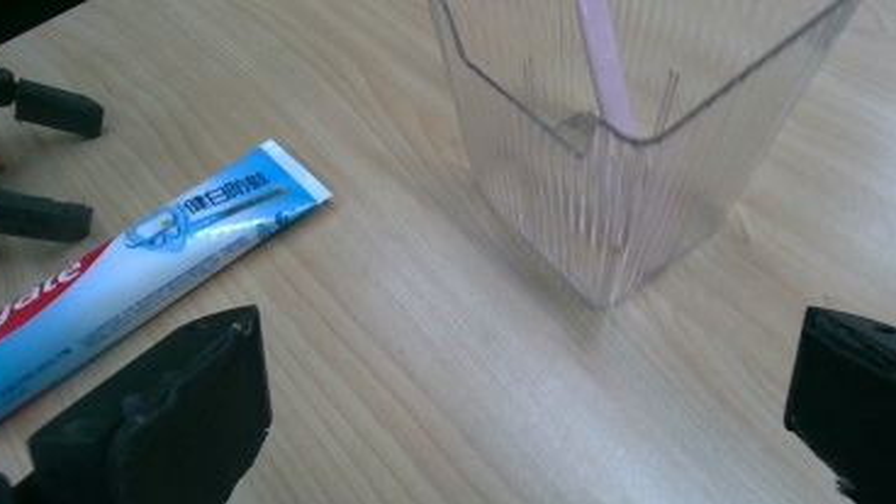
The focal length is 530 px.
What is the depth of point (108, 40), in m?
0.379
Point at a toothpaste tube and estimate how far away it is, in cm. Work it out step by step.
Pixel: (79, 310)
Endpoints: (103, 246), (149, 317)
Apparent size = sqrt((149 - 103)^2 + (317 - 246)^2) = 85 px
True size ≈ 3.9 cm
Depth = focal length * true size / apparent size = 530 * 3.9 / 85 = 24.3 cm
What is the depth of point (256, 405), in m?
0.079
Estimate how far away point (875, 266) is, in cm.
22.7
